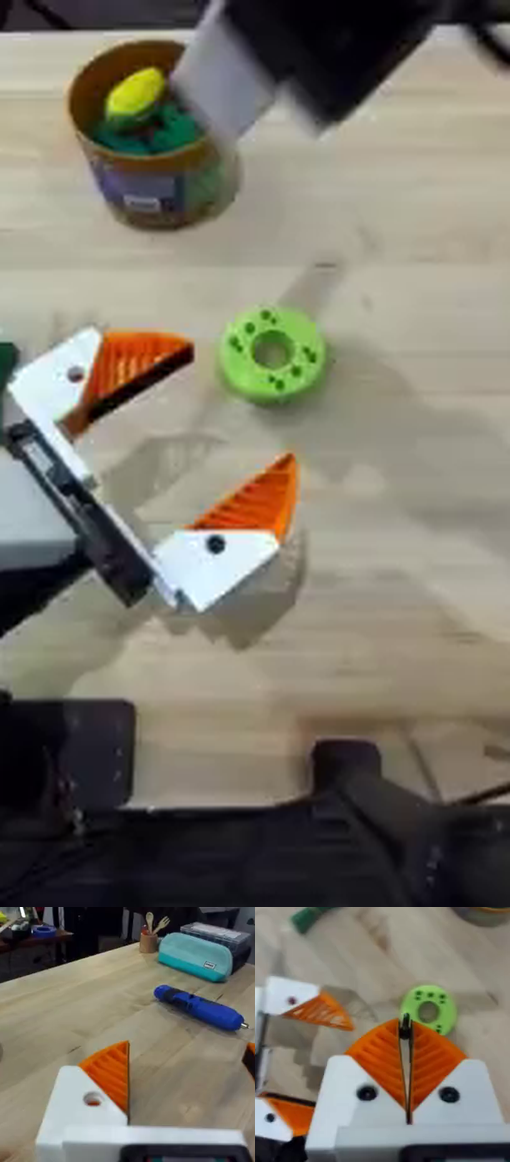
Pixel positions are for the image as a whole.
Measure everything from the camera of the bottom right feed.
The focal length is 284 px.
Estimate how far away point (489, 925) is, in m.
0.467
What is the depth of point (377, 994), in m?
0.475
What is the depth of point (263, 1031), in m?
0.305
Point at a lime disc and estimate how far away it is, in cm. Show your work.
Position in the image: (427, 1009)
Edge pixels: (406, 993), (456, 1018)
Size in the image = sqrt((456 - 406)^2 + (1018 - 993)^2) = 56 px
Actual size ≈ 9.1 cm
Distance = focal length * actual size / size in the image = 284 * 9.1 / 56 = 46.1 cm
